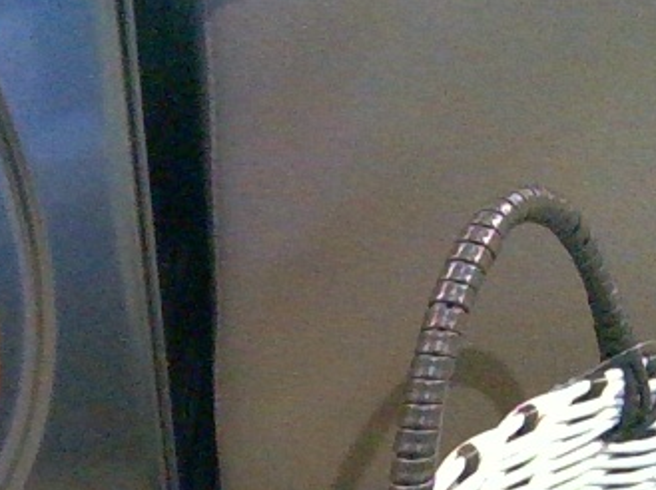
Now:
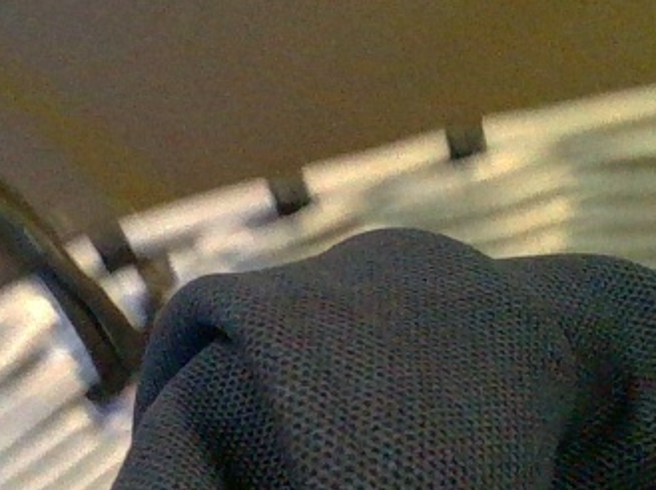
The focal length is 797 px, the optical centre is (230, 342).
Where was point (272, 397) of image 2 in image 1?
moved
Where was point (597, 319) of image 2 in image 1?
out of view
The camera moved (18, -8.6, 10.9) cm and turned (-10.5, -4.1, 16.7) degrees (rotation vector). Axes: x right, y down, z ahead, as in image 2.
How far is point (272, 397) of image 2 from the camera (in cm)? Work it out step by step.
Same point in image 1: it moved, so can't triangulate
Estimated depth ≈ 6.9 cm
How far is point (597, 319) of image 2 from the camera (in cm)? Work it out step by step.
Same point in image 1: out of view, so can't triangulate
Estimated depth ≈ 8.9 cm
